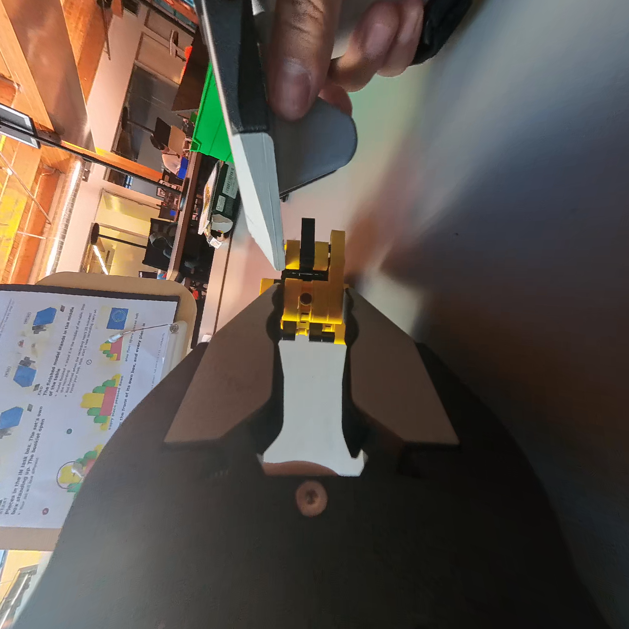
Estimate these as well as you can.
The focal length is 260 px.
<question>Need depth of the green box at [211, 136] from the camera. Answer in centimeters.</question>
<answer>Roughly 36.3 cm.</answer>
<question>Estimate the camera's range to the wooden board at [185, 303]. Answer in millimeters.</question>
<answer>About 390 mm.</answer>
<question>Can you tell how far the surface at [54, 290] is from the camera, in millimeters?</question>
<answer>380 mm, roughly.</answer>
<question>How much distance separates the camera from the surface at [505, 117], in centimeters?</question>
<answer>The camera is 10.9 cm from the surface at [505, 117].</answer>
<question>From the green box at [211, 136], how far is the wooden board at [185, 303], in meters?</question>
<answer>Approximately 0.235 m.</answer>
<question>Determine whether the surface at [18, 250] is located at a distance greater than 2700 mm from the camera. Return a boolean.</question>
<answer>True</answer>
